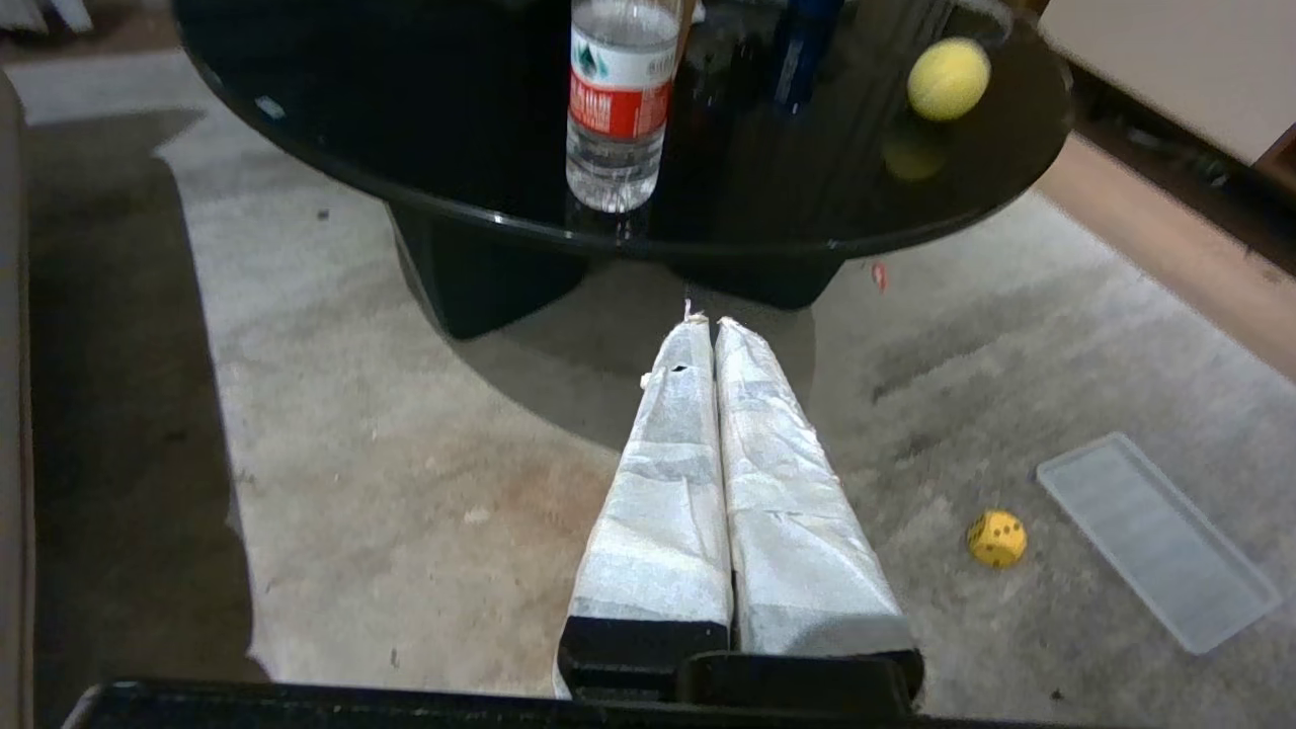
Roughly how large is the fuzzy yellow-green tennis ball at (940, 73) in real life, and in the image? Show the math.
True size ≈ 6.4 cm
Edge pixels: (919, 59), (979, 100)
Size in the image = √((979 - 919)² + (100 - 59)²) = 73 px
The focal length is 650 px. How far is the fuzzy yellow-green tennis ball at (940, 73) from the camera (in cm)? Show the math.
Distance = focal length × true size / size in the image = 650 × 6.4 / 73 = 57.0 cm
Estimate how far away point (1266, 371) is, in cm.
109.3
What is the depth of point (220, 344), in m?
0.859
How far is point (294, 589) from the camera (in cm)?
68.4
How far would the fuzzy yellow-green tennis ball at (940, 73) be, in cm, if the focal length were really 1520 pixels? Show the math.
Distance = focal length × true size / size in the image = 1520 × 6.4 / 73 = 133.3 cm
